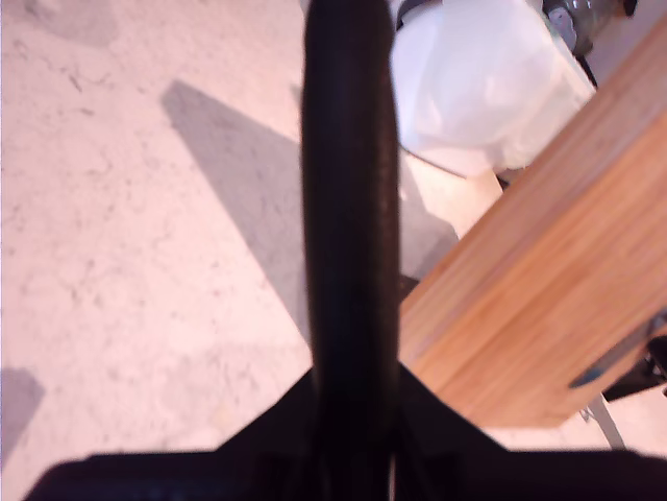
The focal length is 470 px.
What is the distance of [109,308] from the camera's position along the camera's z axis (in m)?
0.209

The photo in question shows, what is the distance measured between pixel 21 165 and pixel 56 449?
0.125 m

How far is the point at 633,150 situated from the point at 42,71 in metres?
0.289

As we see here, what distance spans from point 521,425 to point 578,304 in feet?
0.545

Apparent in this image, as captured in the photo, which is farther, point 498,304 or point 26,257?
point 498,304

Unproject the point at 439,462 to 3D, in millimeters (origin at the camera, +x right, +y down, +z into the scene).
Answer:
(13, 29, 67)

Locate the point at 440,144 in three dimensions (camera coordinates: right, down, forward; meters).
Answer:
(0.103, -0.127, 0.517)

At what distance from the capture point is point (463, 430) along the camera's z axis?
0.085m

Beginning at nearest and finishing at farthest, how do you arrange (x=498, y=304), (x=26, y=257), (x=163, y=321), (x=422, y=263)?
1. (x=26, y=257)
2. (x=163, y=321)
3. (x=498, y=304)
4. (x=422, y=263)

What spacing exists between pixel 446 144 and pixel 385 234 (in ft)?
1.534

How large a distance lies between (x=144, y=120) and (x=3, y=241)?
0.115 m

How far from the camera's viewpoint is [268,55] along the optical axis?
41.7 cm

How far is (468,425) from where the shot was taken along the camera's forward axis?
0.286 ft

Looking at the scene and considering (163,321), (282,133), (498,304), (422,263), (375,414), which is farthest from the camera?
(422,263)

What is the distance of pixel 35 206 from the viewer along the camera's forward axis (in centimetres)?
20.8

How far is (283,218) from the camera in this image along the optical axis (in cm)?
32.4

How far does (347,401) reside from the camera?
0.083 metres

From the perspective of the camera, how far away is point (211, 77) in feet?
1.126

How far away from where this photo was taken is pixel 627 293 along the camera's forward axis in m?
0.309

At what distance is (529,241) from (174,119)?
0.222 m

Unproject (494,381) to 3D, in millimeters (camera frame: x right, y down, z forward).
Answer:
(100, 82, 318)

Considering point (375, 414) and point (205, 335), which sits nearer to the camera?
point (375, 414)

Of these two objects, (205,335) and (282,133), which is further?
(282,133)
